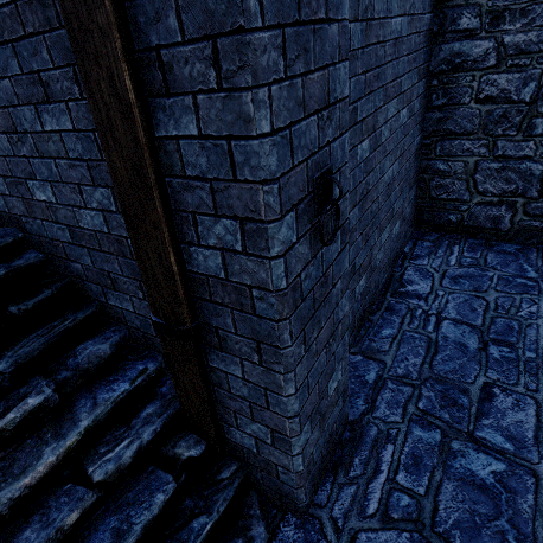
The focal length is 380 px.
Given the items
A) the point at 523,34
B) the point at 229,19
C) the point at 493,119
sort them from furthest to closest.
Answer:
the point at 493,119 → the point at 523,34 → the point at 229,19

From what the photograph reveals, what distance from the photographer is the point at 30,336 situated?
3.00 meters

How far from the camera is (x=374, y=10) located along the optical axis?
3.12 meters

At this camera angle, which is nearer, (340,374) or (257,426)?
(257,426)

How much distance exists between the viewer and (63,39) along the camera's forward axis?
199cm

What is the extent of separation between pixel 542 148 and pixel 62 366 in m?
6.28

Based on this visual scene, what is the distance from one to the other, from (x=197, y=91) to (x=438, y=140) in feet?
17.4

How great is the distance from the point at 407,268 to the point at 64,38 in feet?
16.6

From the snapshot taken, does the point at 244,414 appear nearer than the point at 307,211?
No

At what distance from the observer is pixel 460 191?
6105mm

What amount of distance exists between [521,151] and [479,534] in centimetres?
477

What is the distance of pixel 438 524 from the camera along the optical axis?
114 inches

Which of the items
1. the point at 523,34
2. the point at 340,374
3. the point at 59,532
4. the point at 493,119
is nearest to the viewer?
the point at 59,532

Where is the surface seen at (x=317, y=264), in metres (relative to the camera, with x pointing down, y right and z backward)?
(-0.04, 0.25, -2.22)

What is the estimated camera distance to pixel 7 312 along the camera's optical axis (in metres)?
3.02

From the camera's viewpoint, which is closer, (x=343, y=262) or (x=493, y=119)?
(x=343, y=262)

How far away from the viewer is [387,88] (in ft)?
12.6

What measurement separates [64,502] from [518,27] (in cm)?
670

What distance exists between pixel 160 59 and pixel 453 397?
3.76m

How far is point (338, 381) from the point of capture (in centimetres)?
307

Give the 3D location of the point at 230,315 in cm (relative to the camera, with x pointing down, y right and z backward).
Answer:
(25, -24, -217)

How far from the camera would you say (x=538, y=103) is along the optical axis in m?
5.13

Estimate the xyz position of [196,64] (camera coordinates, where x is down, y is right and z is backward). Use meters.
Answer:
(-0.83, -0.31, -1.47)
